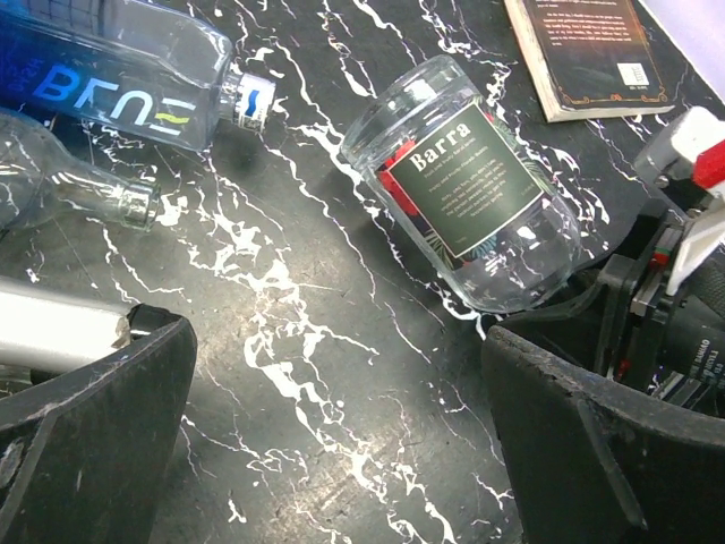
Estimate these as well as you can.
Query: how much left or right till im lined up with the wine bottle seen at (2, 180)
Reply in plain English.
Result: 17.7 cm to the left, more or less.
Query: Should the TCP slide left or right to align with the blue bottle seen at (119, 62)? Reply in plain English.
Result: Easy: left.
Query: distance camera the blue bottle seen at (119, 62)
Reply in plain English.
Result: The blue bottle seen at (119, 62) sits about 28.1 cm away.
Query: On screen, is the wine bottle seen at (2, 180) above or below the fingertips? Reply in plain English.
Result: In the frame, the wine bottle seen at (2, 180) is above the fingertips.
